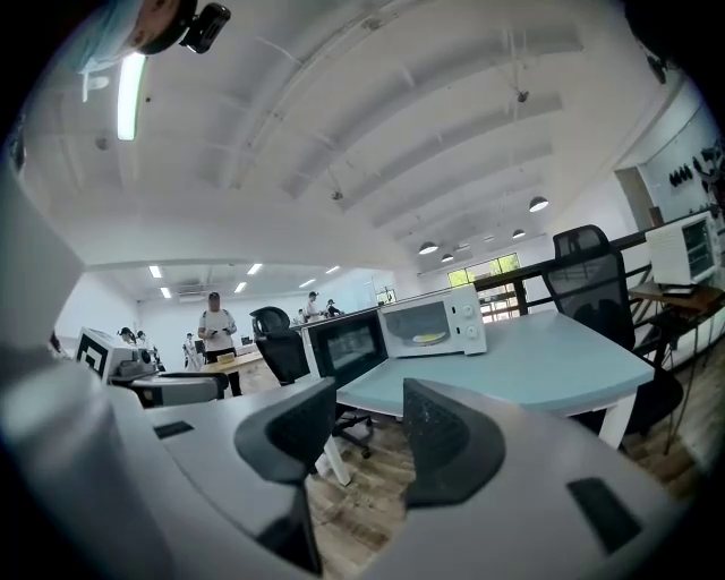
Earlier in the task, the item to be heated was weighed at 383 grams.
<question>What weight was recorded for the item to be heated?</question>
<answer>383 grams</answer>
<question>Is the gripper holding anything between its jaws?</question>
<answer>No, there is nothing between the jaws.</answer>
<question>Depth reading at the surface at column 420, row 148 (meters)?</question>
<answer>The surface at column 420, row 148 lies at roughly 2.71 meters from the camera.</answer>
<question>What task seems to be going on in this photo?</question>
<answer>Using a microwave</answer>
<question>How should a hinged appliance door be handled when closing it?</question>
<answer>Push it gently until it latches</answer>
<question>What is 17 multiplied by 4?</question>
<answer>68</answer>
